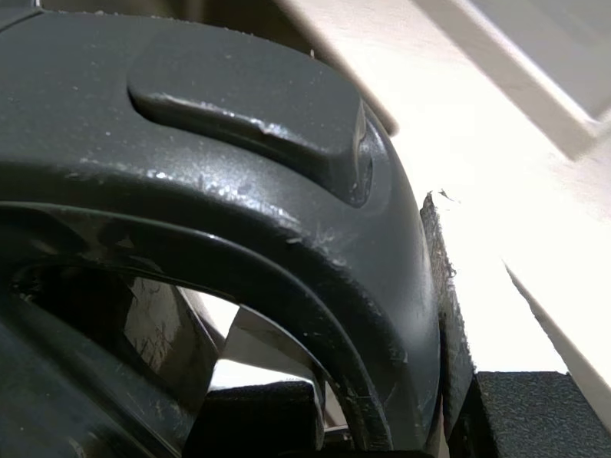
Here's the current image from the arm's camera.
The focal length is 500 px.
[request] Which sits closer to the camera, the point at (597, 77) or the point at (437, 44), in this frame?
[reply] the point at (597, 77)
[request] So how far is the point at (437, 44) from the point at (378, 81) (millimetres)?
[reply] roughly 119 millimeters
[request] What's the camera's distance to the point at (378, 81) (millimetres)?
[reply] roughly 554 millimeters
